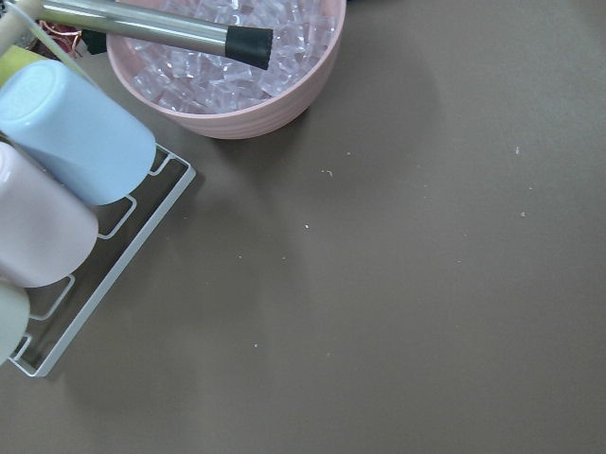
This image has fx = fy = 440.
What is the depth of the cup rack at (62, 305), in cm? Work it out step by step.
Real size ~ 22.6 cm
Edges: (13, 363), (170, 152)
Apparent size = sqrt((170 - 13)**2 + (363 - 152)**2) = 263 px
Distance = focal length * real size / apparent size = 440 * 22.6 / 263 = 37.8 cm
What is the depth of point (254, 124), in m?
0.343
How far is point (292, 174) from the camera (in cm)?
40.2
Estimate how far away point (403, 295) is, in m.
0.354
